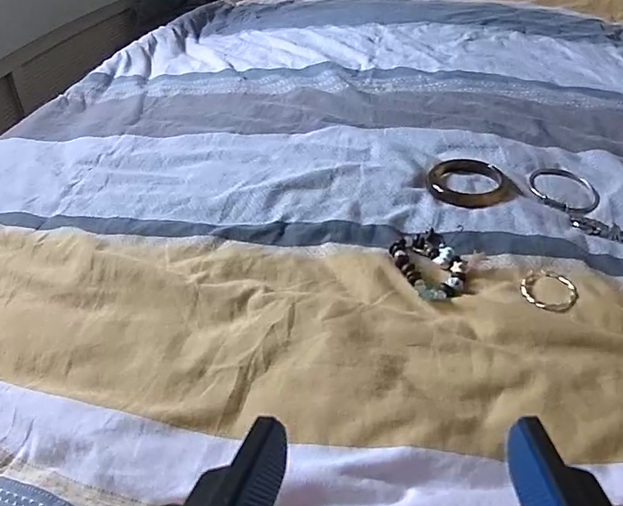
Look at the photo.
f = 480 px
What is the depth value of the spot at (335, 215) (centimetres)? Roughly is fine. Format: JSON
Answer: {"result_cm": 40}
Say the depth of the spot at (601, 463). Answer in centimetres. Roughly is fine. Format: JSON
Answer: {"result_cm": 20}
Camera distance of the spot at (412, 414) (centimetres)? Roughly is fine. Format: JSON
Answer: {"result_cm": 25}
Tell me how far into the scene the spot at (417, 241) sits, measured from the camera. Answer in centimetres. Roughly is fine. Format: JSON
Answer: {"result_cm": 36}
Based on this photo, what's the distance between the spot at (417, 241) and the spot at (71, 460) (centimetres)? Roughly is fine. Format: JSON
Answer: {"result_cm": 30}
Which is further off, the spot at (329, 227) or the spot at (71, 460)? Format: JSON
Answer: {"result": "spot at (329, 227)"}
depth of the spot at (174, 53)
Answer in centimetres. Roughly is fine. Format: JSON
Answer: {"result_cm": 97}
